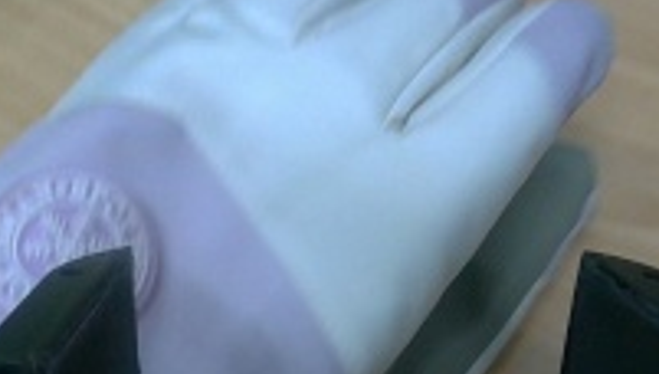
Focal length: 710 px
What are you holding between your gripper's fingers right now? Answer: I don't appear to be holding anything; my gripper's fingers are wide apart.
depth check: the spot at pixel (x=352, y=116) vs the point near (x=293, y=172), which is farther
Tell me briefly. Answer: Probably the spot at pixel (x=352, y=116).
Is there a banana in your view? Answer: No, there is no banana in view.
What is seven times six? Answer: Forty-two
farther from camera: the spot at pixel (x=208, y=109) or the spot at pixel (x=47, y=47)? Tell me briefly. Answer: the spot at pixel (x=47, y=47)
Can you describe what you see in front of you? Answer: A pale glove with light purple areas lies on a light brown, wood-like surface, with a round raised emblem on its purple part. A dark grey-green piece shows beneath it, and the dark tips of my gripper are at the lower edges of the view. The picture is a little blurry.
